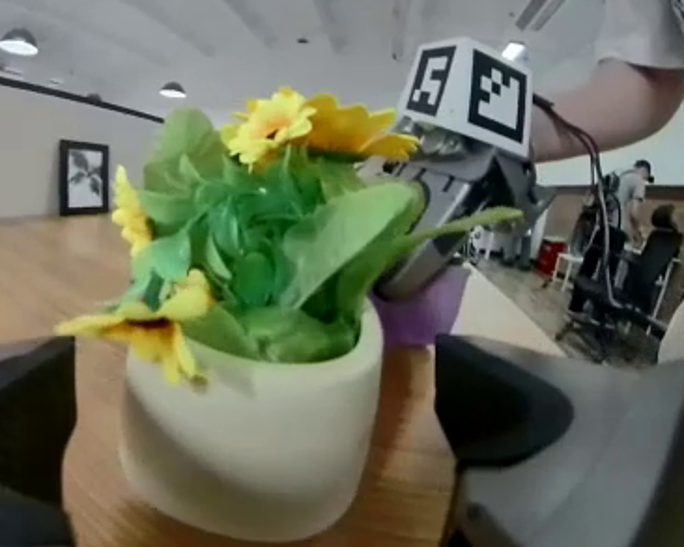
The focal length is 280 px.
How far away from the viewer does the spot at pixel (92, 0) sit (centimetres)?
Approximately 174.4 centimetres
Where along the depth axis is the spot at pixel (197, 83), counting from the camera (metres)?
Approximately 4.603 metres
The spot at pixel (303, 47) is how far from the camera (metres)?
Approximately 4.354 metres
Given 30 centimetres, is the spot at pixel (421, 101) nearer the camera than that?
Yes
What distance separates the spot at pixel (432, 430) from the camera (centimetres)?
Approximately 16.7 centimetres
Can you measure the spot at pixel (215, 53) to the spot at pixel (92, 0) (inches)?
Approximately 111.4 inches
